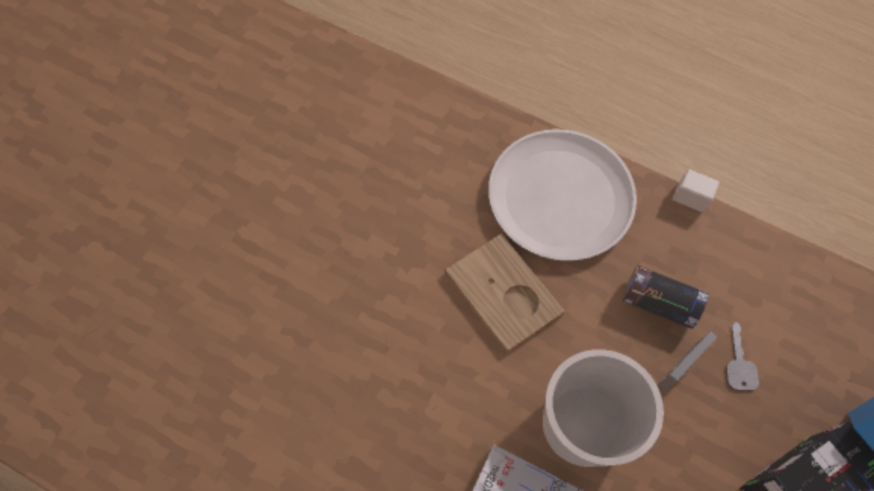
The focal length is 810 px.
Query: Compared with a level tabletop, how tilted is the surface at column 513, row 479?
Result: 25 degrees.
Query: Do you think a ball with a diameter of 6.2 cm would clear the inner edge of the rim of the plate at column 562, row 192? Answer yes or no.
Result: Yes.
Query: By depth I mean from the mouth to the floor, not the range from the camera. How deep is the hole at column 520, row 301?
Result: 0.7 cm.
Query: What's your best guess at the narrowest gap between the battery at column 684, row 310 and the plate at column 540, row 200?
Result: 2.7 cm.
